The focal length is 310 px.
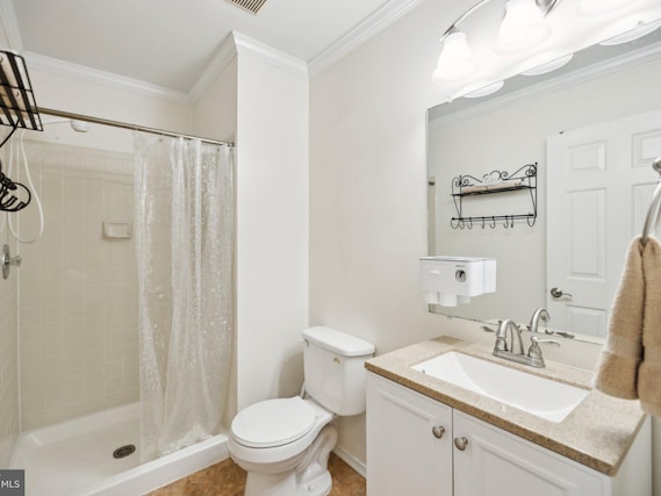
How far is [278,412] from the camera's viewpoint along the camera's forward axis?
1.55 meters

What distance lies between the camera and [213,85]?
2.14 m

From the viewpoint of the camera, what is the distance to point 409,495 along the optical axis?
3.42 ft

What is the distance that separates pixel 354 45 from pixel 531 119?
1082mm

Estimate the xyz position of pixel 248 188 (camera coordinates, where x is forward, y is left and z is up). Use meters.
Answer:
(1.85, 0.50, 0.36)

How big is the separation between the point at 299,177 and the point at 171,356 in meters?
1.32

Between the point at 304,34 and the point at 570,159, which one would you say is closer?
the point at 570,159

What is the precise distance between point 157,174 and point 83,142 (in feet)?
3.13

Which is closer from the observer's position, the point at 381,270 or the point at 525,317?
the point at 525,317

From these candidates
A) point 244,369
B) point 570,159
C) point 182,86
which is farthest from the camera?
point 182,86

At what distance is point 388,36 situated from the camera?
1598 mm

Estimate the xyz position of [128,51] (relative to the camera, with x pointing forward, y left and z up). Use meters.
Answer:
(1.90, 1.28, 1.24)

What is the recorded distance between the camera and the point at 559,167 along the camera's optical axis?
1.10 metres

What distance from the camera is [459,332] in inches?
53.0

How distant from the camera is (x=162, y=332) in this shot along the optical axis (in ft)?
5.44

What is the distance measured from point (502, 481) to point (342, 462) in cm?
126

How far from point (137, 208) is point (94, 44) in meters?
1.16

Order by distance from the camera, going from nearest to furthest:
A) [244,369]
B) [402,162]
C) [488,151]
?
[488,151]
[402,162]
[244,369]

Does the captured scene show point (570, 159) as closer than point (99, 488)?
Yes

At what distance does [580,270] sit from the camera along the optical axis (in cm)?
107

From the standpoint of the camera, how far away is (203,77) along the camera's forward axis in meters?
2.18

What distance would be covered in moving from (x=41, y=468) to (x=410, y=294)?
227cm

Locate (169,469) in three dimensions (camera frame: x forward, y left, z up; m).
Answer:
(1.58, 0.85, -1.16)
